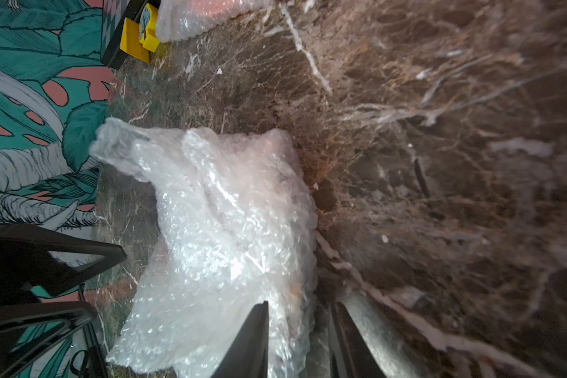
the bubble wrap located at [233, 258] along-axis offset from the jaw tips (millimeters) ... 37
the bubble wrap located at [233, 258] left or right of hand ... left
